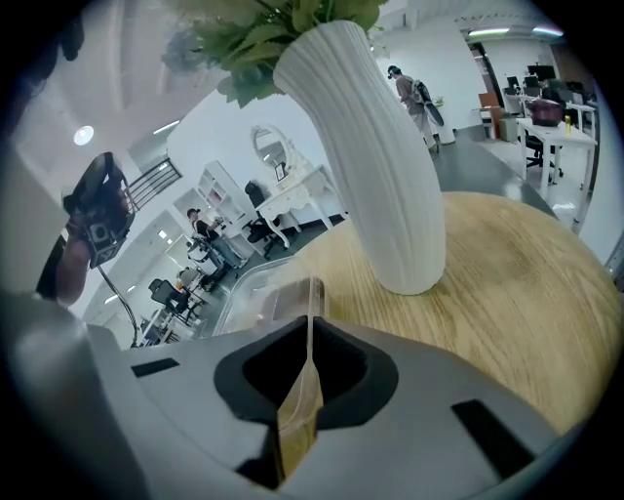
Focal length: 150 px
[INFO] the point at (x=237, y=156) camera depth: 2.11 metres
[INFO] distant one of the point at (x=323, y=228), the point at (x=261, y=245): The point at (x=261, y=245)
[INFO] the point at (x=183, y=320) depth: 2.62 metres
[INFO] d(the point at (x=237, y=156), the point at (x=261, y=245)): 1.74 metres
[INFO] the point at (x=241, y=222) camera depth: 2.74 metres
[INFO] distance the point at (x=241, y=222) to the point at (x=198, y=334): 2.34 metres
